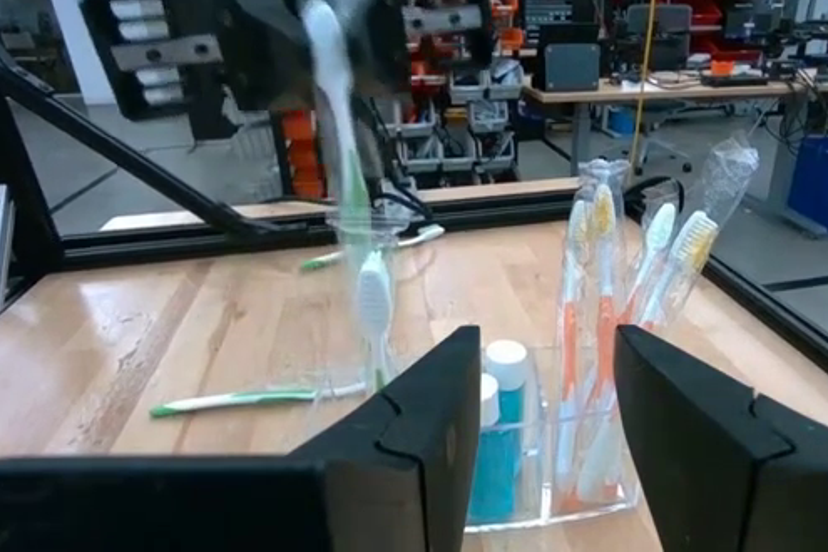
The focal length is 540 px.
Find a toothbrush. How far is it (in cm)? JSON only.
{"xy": [430, 233], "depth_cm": 69.2}
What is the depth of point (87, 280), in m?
0.59
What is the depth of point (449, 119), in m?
2.44
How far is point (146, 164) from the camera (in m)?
0.60
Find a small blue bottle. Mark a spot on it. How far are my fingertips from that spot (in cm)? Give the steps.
Where the fingertips would meet: at (549, 345), depth ~ 10.9 cm
Small blue bottle: at (504, 352), depth ~ 30.6 cm
Forward = object depth - fingertip depth = 30.6 - 10.9 = 19.7 cm
Right of the fingertips ~ -0.6 cm
Down from the fingertips ~ 3.7 cm
Total distance = sqrt(forward**2 + right**2 + down**2) = sqrt(19.7**2 + (-0.6)**2 + 3.7**2) = 20.1 cm
